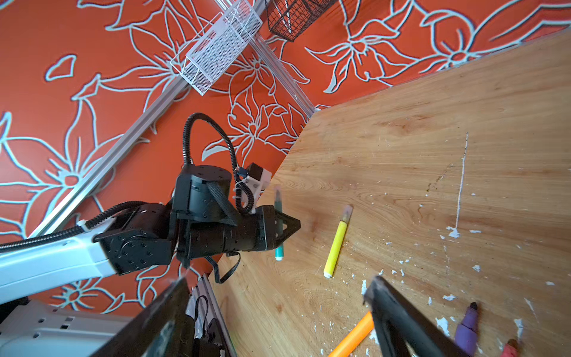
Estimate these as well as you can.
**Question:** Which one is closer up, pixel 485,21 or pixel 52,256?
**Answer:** Pixel 52,256

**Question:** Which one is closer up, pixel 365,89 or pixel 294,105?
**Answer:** Pixel 365,89

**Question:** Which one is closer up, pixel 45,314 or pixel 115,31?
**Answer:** Pixel 45,314

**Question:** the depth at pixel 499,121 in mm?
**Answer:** 306 mm

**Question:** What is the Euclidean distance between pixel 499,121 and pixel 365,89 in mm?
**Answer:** 394 mm

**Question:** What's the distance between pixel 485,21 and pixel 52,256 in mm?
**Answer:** 775 mm

